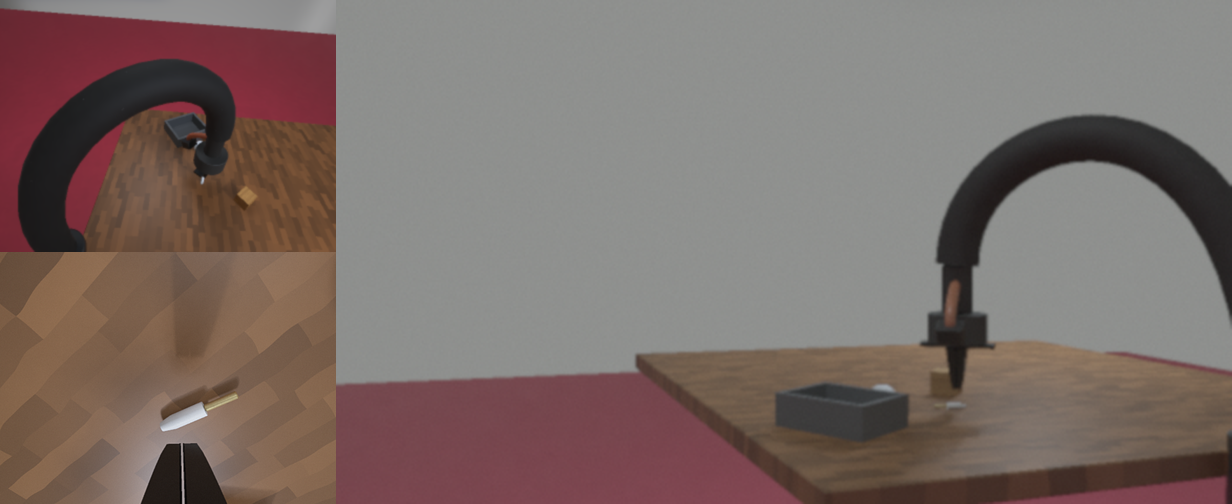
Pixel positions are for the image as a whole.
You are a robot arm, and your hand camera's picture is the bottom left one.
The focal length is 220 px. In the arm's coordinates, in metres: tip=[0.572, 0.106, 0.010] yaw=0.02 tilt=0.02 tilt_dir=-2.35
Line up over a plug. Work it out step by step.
Plug: at (194, 412)
Where the gripper would land: (181, 425)
Gap right in the image ≈ 0.007 m
Gap up in the image ≈ 0.008 m
Image right, in the arm's axes = (cos(yaw), sin(yaw)) = (cos(0.02), sin(0.02)) = (1.000, 0.020)
Image up, in the arm's axes = (-sin(yaw), cos(yaw)) = (-0.020, 1.000)
Move = gap right * image right + gap up * image up = 0.007 * (1.000, 0.020) + 0.008 * (-0.020, 1.000) = (0.007, 0.008) m
New position = tip + move = (0.572, 0.106) + (0.007, 0.008) = (0.579, 0.114) m
Distance to move = sqrt(0.007^2 + 0.008^2) = 0.011 m
Lined up already (within 0.02 m)? 0.011 < 0.02, so yes
